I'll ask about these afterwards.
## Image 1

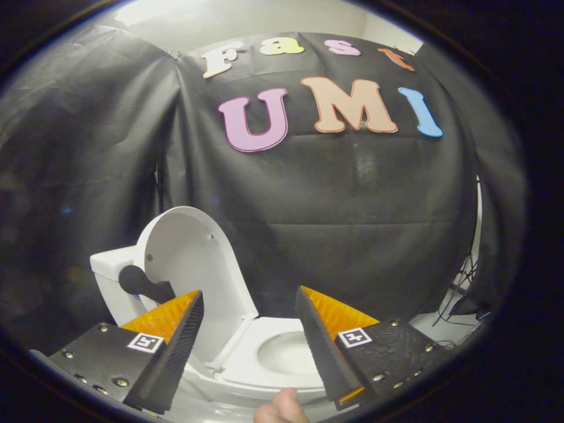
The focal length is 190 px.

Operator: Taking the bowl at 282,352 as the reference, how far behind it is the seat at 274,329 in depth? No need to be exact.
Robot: approximately 66 mm
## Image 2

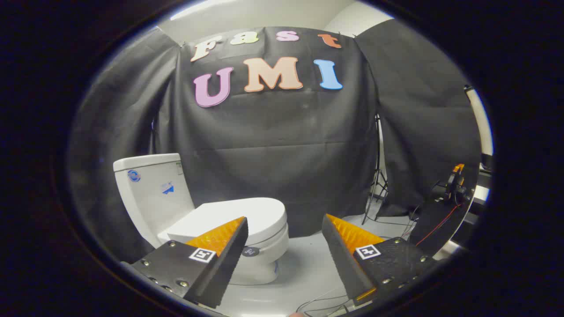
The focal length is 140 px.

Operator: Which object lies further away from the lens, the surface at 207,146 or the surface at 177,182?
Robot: the surface at 207,146
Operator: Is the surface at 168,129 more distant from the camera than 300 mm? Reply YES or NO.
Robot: YES
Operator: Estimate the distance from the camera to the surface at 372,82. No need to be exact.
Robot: approximately 751 mm
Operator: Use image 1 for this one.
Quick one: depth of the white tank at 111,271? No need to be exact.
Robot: approximately 188 mm
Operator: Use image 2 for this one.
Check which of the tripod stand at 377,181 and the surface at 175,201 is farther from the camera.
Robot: the tripod stand at 377,181
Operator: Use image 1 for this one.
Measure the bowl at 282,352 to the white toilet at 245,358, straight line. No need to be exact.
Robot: approximately 104 mm
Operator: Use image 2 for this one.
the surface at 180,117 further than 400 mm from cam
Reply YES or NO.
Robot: YES
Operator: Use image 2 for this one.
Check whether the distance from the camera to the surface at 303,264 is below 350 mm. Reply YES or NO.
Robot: NO
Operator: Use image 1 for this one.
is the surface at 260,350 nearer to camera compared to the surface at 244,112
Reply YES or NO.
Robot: YES
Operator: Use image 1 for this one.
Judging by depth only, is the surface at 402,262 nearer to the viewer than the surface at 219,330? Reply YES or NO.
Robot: NO
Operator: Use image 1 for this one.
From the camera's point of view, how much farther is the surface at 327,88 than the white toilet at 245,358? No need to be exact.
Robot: approximately 297 mm
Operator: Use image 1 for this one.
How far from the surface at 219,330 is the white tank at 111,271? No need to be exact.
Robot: approximately 337 mm
